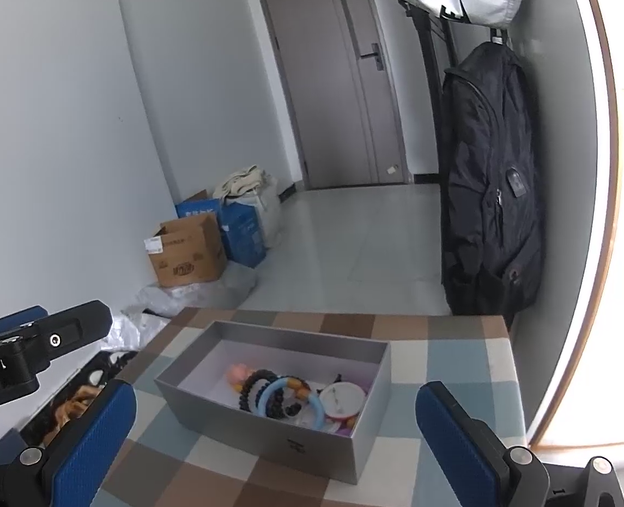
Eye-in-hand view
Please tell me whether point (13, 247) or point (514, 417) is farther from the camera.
point (13, 247)
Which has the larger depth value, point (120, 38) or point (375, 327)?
point (120, 38)
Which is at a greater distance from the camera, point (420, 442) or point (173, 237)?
point (173, 237)
